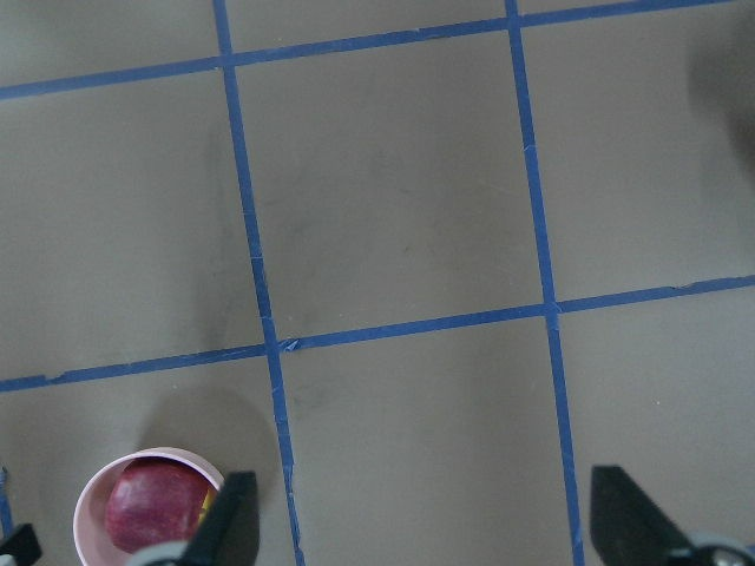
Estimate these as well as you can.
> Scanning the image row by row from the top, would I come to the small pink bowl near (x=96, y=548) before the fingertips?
No.
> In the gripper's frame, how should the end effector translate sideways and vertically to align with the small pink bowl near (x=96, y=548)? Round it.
23 cm left, then 17 cm down.
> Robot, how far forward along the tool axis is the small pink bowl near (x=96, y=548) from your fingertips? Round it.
~24 cm.
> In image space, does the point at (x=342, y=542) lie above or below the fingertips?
Below.
